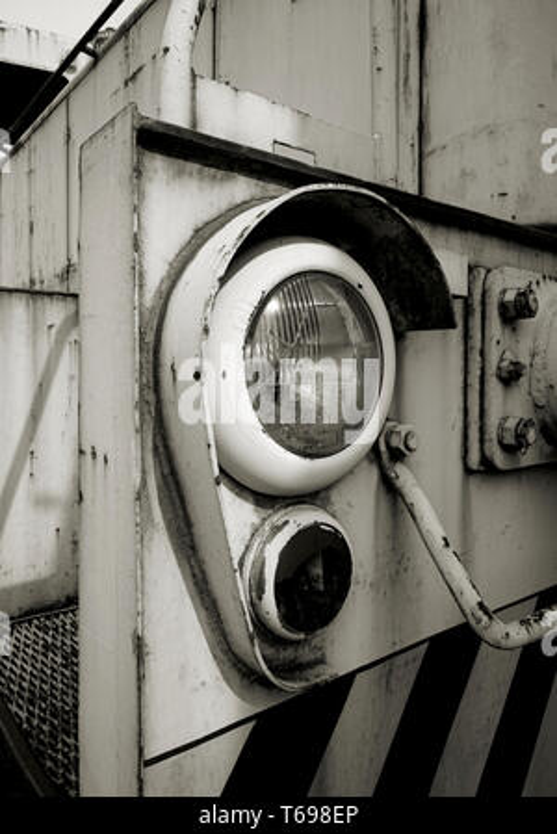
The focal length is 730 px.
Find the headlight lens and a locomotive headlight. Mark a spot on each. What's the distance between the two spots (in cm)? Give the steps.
Headlight lens: at (314, 364), depth ≈ 68.0 cm
Locomotive headlight: at (297, 366), depth ≈ 66.9 cm
Offset in the image plane ≈ 1.6 cm
Depth offset = 68.0 - 66.9 = 1.1 cm
Straight-line distance = √(offset in the image plane² + depth offset²) = √(1.6² + 1.1²) = 1.9 cm
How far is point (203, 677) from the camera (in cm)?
66.8
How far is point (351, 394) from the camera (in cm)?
72.0
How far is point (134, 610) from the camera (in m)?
0.623
